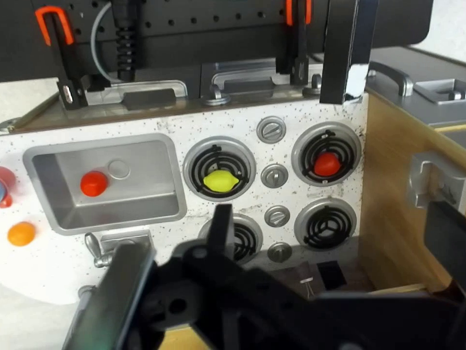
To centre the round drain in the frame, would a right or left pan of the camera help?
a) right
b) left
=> b) left
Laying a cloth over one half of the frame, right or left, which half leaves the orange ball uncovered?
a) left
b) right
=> b) right
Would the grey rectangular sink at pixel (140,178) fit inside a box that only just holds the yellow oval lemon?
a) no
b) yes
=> a) no
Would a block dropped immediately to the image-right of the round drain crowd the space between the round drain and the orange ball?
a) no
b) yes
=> a) no
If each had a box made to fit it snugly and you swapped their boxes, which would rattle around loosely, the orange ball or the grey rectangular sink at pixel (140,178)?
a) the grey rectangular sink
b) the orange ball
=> b) the orange ball
